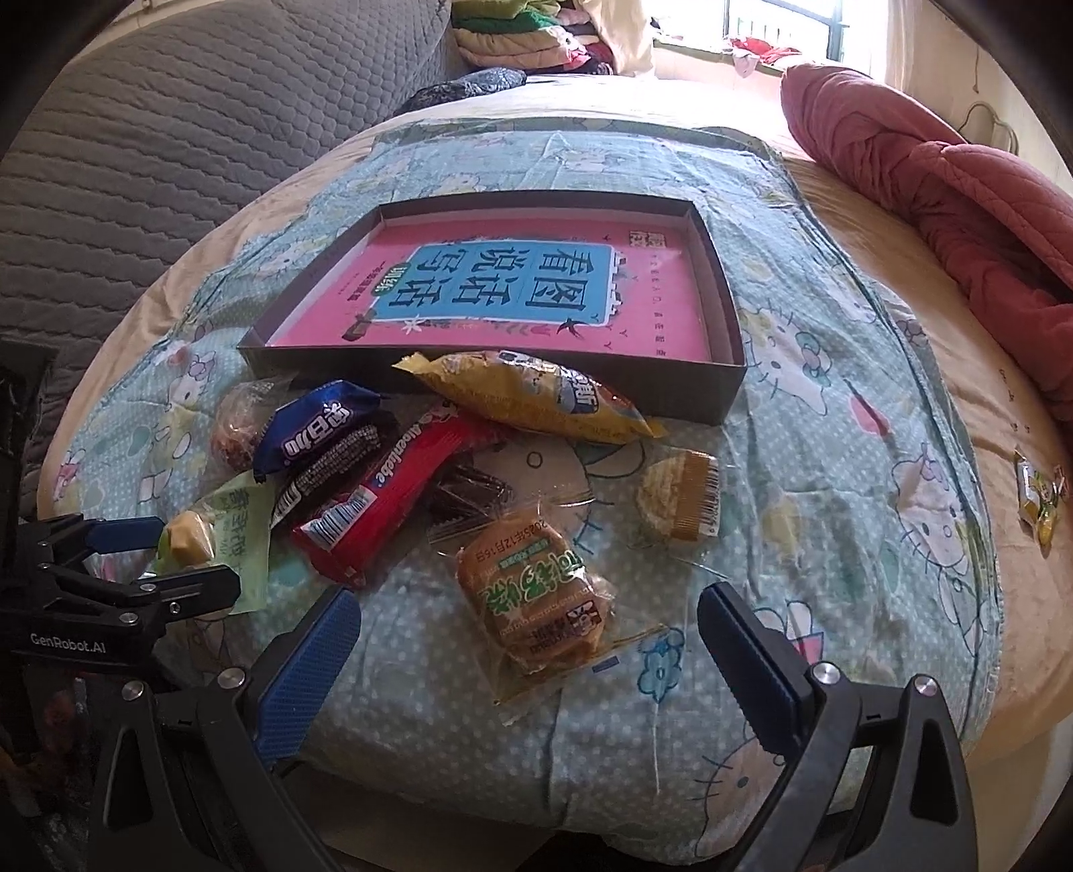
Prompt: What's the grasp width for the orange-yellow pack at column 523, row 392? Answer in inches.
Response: 1.2 in

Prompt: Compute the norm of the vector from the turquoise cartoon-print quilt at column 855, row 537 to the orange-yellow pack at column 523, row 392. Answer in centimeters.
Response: 16.8 cm

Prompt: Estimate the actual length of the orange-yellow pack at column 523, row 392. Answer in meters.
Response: 0.115 m

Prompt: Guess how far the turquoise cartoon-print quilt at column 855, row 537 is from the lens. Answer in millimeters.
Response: 147 mm

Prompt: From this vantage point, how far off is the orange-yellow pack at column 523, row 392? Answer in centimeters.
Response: 16.7 cm

